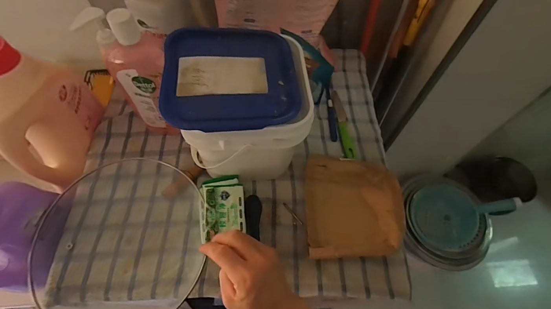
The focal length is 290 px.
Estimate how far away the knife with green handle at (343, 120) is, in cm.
63.4
